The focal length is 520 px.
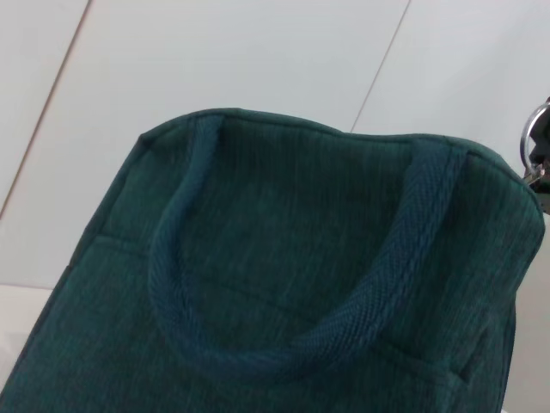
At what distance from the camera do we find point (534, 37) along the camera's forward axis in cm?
93.2

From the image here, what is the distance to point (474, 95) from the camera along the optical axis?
858 mm

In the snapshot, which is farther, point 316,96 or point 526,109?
point 526,109

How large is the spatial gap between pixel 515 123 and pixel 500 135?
5.2cm

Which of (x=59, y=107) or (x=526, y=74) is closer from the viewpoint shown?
(x=59, y=107)

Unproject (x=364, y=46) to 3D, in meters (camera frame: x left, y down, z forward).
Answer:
(-0.113, -0.194, 0.625)

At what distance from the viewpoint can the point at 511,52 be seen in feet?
2.937

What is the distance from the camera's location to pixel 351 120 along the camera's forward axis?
659mm

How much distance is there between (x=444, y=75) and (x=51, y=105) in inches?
22.61

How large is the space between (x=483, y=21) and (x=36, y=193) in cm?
68.4

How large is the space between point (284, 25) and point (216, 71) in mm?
92

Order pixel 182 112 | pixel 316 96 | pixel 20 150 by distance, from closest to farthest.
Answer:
1. pixel 20 150
2. pixel 182 112
3. pixel 316 96

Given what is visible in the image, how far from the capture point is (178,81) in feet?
1.532

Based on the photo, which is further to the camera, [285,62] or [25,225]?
[285,62]

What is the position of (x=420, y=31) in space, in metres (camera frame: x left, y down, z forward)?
(-0.198, -0.233, 0.692)

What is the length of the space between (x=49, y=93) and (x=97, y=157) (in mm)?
66

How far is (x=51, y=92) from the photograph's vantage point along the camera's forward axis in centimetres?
39.5

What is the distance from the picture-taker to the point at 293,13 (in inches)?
20.85

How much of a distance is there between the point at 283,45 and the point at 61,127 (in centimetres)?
23.9

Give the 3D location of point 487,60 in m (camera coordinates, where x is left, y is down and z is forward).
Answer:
(-0.349, -0.238, 0.847)

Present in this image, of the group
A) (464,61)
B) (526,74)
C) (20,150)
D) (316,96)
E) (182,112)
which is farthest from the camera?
(526,74)

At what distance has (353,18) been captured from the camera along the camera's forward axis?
59.4 cm

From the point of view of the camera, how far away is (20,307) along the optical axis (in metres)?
0.394
